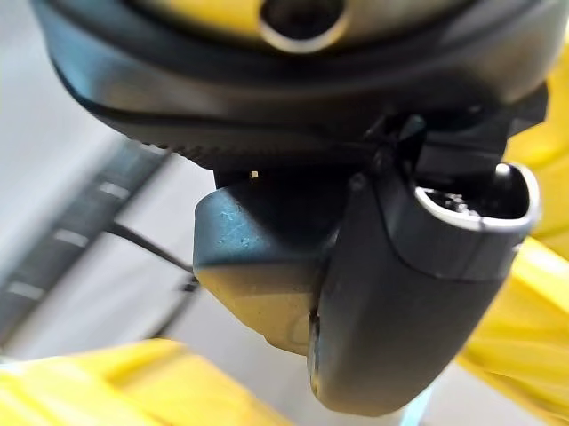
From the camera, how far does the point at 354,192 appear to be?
71 mm

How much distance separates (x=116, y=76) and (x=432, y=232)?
0.229 feet

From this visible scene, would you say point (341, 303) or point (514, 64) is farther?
point (341, 303)

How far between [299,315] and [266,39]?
0.270 ft

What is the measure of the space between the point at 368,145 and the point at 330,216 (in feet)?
0.086

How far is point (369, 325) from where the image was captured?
7.2 centimetres

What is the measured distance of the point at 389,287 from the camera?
0.211 ft

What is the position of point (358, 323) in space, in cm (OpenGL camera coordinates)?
(1.7, -2.7, -7.4)

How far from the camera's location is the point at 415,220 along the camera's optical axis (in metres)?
0.056

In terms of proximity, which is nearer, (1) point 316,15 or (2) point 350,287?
(1) point 316,15

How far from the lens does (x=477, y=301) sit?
0.063 m

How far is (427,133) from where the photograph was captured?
5.5cm

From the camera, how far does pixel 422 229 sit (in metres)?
0.056

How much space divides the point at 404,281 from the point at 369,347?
0.025m

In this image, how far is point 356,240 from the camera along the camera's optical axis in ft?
0.233

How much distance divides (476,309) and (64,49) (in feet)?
0.335

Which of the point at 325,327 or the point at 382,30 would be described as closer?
the point at 382,30

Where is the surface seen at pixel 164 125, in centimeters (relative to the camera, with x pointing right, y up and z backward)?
(-3.0, 2.2, -6.0)

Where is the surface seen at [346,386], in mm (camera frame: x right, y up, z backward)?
(16, -53, -88)

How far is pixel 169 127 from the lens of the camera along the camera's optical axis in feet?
0.199

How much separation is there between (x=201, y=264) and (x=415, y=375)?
7.3 cm
